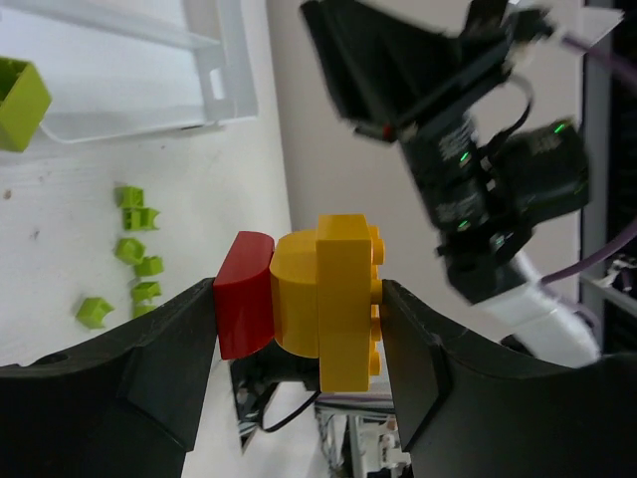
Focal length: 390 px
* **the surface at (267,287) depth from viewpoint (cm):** 15.1
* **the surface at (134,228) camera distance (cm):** 30.4
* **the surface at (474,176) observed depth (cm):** 29.7
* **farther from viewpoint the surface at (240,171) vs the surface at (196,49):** surface at (240,171)
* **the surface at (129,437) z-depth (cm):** 7.6
